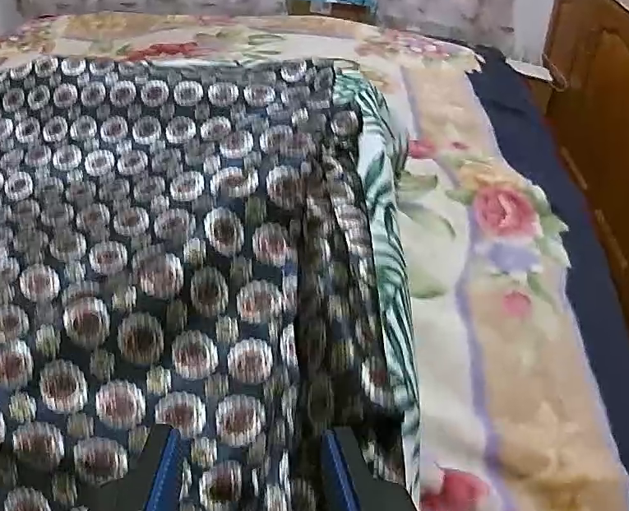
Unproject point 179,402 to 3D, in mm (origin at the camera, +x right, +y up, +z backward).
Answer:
(-36, -39, -132)

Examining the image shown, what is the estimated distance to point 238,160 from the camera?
182 millimetres

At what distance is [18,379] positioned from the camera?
0.131 meters

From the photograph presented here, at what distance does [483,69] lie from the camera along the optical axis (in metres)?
1.186

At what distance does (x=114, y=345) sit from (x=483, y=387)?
421 millimetres

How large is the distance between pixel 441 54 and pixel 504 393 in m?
0.982

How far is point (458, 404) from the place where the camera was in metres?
0.463

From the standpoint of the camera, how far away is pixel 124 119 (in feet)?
0.686

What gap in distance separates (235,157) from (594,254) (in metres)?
0.658

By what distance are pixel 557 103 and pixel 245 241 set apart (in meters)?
2.005

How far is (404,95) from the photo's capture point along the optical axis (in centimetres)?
97.1

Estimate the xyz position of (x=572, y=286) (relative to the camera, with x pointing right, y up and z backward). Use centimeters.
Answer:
(33.8, -3.2, -61.4)

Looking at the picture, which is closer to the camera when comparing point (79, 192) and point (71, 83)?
point (79, 192)

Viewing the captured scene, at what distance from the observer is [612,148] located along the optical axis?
1410mm

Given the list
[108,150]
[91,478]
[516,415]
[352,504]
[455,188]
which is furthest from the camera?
[455,188]

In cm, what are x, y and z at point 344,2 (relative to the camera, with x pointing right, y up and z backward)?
(12.5, 89.4, -166.8)

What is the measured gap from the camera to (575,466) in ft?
1.386

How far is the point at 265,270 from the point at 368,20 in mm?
1716

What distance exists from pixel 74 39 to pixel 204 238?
1238 millimetres

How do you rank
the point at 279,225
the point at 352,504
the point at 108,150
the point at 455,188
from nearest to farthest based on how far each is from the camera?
the point at 352,504
the point at 279,225
the point at 108,150
the point at 455,188

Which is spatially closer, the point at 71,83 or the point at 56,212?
the point at 56,212

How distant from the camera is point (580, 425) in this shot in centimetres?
45.9
